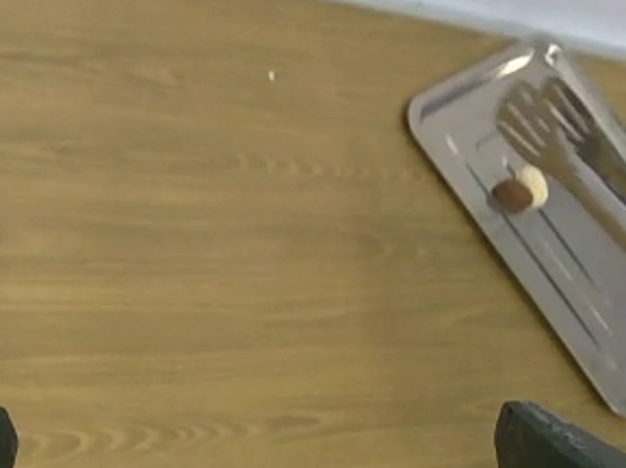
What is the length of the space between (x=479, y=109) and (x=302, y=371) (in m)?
0.341

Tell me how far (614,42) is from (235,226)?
55.8 cm

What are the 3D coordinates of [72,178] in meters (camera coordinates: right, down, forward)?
(-0.169, -0.038, 0.591)

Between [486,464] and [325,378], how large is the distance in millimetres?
148

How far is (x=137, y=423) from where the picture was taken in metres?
0.535

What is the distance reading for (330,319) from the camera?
64.0 centimetres

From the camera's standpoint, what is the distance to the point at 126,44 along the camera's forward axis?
2.177 ft

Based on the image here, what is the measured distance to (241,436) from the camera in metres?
0.565

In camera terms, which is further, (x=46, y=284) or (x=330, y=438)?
(x=330, y=438)

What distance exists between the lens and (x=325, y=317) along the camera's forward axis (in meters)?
0.639

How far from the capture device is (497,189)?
0.780 metres

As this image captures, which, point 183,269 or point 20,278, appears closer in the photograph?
point 20,278

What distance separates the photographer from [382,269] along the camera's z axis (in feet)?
2.248

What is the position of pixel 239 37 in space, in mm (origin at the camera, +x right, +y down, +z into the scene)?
(-63, -161, 722)

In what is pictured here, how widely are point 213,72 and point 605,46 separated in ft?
1.634

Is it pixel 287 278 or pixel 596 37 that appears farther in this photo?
pixel 596 37

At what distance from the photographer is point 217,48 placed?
2.311 ft

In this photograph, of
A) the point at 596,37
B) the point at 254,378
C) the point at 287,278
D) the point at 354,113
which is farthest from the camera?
the point at 596,37

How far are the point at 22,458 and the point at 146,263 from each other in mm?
161

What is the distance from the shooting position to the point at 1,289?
532 millimetres

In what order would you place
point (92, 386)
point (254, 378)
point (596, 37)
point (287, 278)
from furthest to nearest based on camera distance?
point (596, 37) > point (287, 278) > point (254, 378) > point (92, 386)

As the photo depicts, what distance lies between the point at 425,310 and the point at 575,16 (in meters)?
0.422

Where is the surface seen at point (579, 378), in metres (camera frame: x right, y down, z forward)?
(0.229, 0.125, 0.734)
